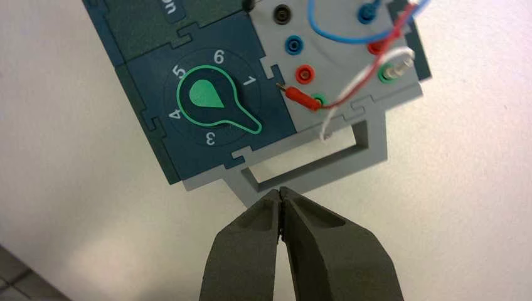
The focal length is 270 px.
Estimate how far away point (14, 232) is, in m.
0.316
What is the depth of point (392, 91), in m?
0.198
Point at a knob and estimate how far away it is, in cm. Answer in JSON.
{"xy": [209, 98], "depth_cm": 18.1}
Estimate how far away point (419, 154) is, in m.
0.292
